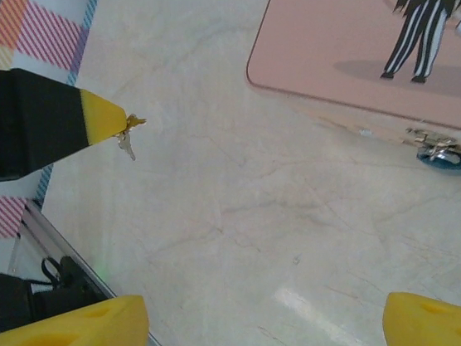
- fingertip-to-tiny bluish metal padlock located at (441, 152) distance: 13.1 cm
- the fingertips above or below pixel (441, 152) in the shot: below
